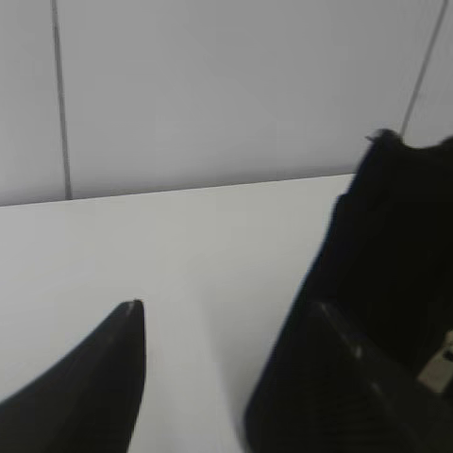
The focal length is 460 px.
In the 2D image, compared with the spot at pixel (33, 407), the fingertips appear higher.
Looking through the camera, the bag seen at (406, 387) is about 3.1 in away.
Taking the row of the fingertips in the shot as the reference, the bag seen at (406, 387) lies below it.
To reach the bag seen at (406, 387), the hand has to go right.
